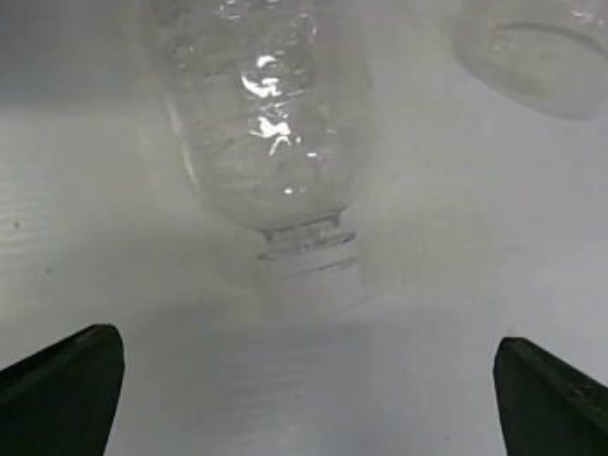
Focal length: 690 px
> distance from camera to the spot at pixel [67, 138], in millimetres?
232 mm
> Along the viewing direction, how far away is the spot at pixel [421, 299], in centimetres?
27 cm
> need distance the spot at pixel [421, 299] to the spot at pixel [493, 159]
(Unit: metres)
0.07 m
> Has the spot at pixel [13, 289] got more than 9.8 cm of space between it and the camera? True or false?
True
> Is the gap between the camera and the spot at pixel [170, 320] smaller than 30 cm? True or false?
True
